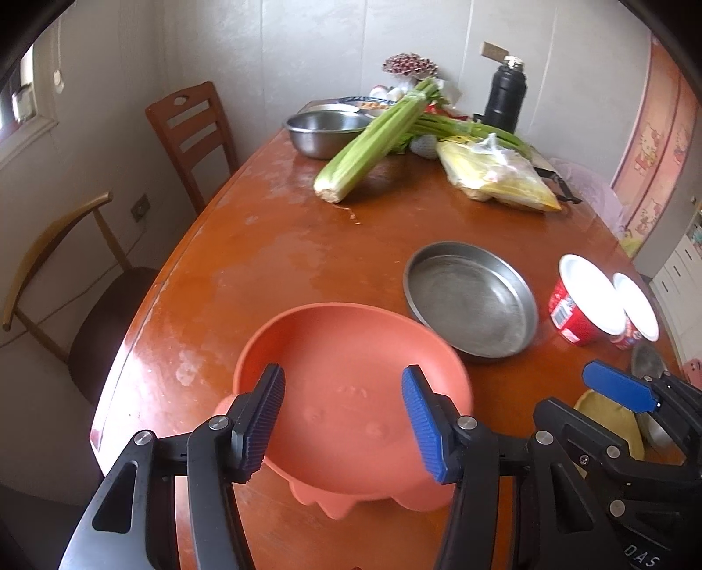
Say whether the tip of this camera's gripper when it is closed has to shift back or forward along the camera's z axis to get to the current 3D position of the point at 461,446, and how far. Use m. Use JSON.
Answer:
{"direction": "back", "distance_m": 0.062}

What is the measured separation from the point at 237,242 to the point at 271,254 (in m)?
0.049

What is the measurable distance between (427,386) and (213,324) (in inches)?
7.53

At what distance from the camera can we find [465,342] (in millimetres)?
216

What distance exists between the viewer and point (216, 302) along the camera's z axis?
23.4 cm

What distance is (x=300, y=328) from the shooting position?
0.648ft

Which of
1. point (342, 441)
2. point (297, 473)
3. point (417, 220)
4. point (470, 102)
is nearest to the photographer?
point (297, 473)

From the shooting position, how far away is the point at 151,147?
783 millimetres

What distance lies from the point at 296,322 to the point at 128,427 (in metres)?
0.174

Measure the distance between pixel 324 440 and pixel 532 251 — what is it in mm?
349

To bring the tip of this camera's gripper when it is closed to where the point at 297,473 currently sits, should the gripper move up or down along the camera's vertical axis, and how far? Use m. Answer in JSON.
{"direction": "down", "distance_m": 0.066}

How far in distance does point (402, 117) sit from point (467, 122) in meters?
0.208

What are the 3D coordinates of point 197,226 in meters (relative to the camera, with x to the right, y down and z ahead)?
(-0.194, -0.097, 0.306)

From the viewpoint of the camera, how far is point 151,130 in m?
0.741

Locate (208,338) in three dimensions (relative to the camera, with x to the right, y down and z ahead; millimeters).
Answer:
(-118, 32, 210)

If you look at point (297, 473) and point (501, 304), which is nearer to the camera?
point (297, 473)

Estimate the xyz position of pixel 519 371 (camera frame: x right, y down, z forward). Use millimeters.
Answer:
(155, 63, 200)

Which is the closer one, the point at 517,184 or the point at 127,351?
the point at 127,351

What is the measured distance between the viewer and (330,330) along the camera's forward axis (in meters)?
0.203

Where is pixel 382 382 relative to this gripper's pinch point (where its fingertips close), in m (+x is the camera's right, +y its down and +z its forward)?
(0.027, 0.025, 0.059)

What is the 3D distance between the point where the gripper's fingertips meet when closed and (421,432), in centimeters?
5.4

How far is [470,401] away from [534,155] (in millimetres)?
901

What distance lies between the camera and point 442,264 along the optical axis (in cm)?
27.1

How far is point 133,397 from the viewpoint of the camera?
168 mm

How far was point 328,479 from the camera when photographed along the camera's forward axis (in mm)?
136

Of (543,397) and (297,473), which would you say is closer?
(297,473)

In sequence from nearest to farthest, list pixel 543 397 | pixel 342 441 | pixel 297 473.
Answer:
pixel 297 473, pixel 342 441, pixel 543 397
